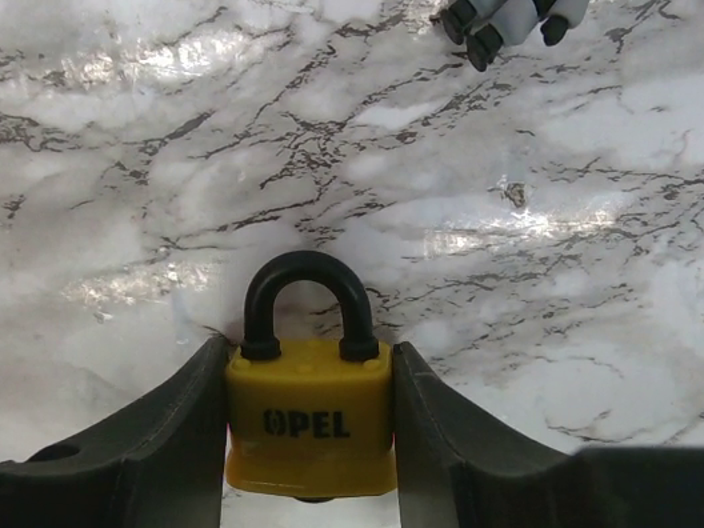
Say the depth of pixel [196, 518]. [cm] About 9.6 cm from the camera.
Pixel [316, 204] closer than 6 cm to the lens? No
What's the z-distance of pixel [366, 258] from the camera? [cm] Pixel [366, 258] sits about 14.4 cm away.
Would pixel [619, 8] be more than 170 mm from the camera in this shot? No
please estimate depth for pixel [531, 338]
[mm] It's 155 mm away.
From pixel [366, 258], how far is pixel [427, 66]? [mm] It comes to 51 mm.
